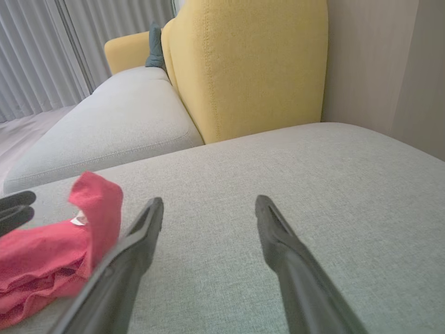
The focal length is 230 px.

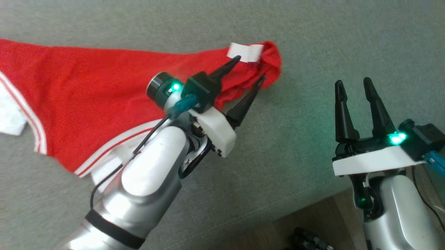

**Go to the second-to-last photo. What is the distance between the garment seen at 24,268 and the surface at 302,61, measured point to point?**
59.8 cm.

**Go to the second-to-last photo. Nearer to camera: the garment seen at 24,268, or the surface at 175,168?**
The garment seen at 24,268.

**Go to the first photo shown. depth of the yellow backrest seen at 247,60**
50.6 cm.

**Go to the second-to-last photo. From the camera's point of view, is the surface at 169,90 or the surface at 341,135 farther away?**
The surface at 169,90.

